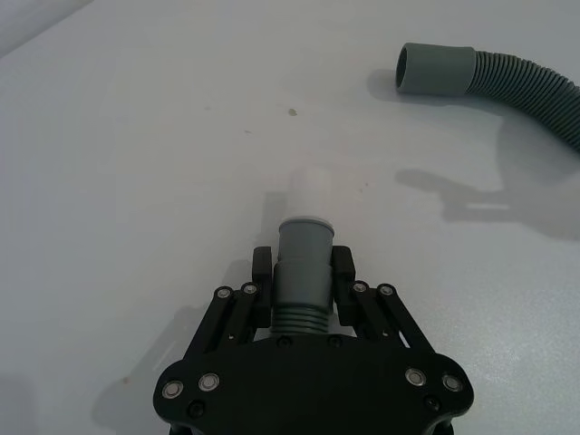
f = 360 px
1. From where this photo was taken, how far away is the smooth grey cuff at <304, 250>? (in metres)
0.158
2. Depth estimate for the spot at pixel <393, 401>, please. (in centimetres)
8.9
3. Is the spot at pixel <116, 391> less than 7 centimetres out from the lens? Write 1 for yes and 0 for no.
0
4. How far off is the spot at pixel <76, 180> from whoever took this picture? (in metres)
0.172
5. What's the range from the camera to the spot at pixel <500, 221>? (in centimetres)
18.6
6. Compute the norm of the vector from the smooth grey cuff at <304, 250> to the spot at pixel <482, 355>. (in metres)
0.089
